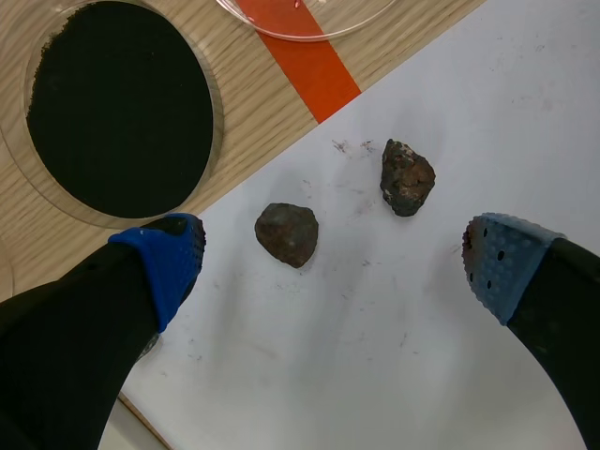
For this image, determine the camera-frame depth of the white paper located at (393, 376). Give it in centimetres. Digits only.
17.1

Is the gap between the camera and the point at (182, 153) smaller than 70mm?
No

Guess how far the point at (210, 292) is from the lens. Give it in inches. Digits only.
6.7

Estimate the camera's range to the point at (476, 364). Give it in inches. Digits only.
6.5

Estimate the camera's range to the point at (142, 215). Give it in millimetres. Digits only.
159

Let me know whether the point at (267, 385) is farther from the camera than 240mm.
No

